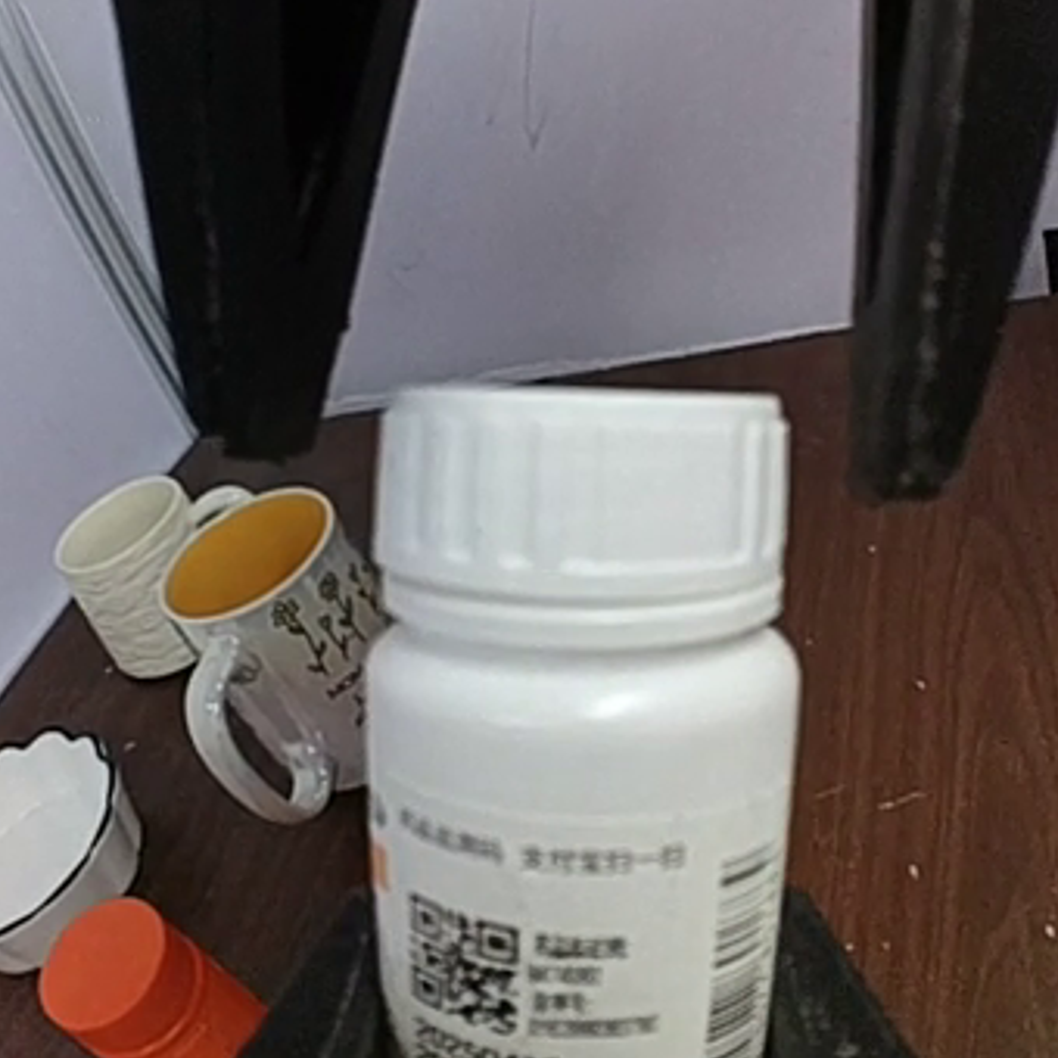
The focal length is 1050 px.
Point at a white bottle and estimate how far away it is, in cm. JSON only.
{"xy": [580, 673], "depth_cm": 6.2}
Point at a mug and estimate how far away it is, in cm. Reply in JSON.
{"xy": [262, 633], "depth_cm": 40.0}
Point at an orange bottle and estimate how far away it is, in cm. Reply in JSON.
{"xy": [122, 984], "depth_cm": 26.6}
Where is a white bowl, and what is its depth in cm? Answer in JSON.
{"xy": [32, 838], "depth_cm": 46.9}
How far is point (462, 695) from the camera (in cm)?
6.3
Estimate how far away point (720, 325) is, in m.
0.739
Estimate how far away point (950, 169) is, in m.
0.062
